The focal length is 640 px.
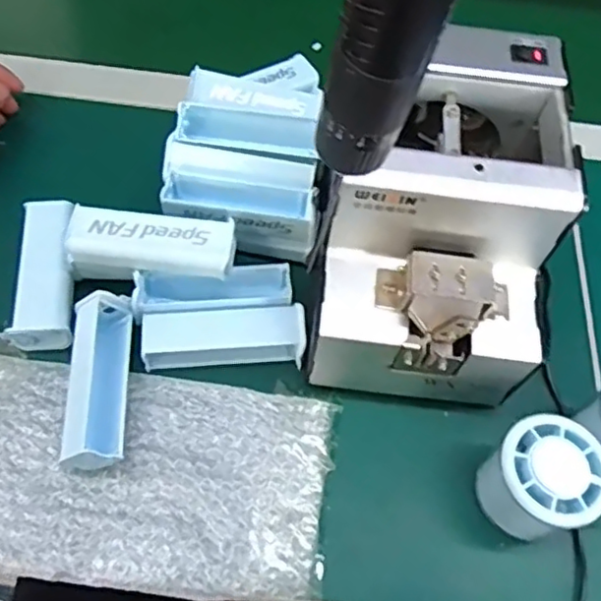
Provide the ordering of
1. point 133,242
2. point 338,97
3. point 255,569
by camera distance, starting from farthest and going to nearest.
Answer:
point 133,242
point 255,569
point 338,97

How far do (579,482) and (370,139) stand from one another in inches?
8.43

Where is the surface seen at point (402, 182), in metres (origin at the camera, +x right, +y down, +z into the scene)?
(0.051, -0.059, 0.317)

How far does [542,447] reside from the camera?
1.121ft

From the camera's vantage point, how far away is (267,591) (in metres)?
0.35

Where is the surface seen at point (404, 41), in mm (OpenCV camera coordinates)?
(34, -85, 207)

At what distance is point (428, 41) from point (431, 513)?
27.3cm

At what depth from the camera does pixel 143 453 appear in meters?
0.38

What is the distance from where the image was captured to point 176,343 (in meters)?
0.40

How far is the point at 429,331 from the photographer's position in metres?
0.35

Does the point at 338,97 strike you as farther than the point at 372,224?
No

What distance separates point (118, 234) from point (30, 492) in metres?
0.16

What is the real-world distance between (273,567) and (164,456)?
89 mm

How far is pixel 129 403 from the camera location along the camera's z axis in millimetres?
398

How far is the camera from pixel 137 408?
398 mm

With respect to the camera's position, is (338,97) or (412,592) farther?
(412,592)

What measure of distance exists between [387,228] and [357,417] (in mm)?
123

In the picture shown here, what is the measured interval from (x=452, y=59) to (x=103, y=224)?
230mm

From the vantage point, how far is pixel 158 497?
0.37 metres

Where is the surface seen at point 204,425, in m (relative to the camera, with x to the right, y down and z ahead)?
(-0.059, 0.076, 0.396)

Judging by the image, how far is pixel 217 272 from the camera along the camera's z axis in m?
0.40

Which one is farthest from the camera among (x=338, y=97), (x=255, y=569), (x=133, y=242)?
(x=133, y=242)

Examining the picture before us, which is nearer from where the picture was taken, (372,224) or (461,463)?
(372,224)
